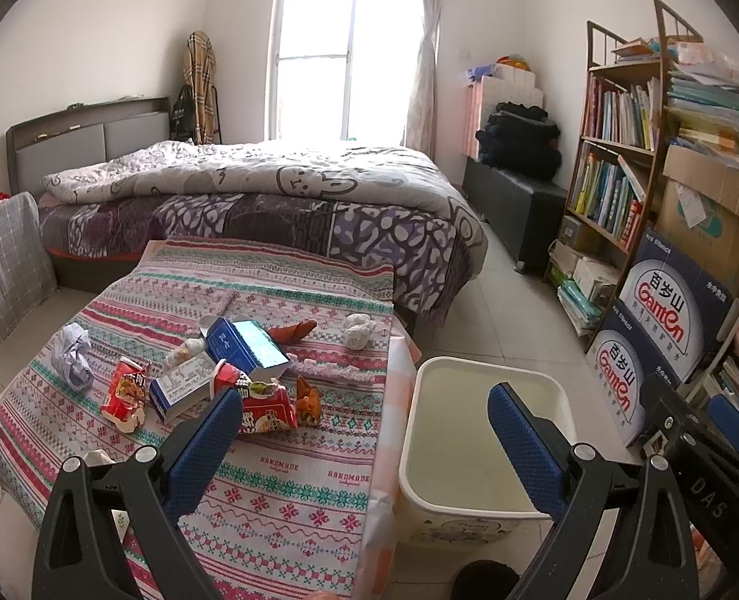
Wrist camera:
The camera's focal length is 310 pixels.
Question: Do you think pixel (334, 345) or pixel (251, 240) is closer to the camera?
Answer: Pixel (334, 345) is closer to the camera.

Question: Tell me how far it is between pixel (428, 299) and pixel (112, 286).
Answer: Straight line: 70.1 cm.

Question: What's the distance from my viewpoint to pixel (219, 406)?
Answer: About 9.1 cm from the camera.

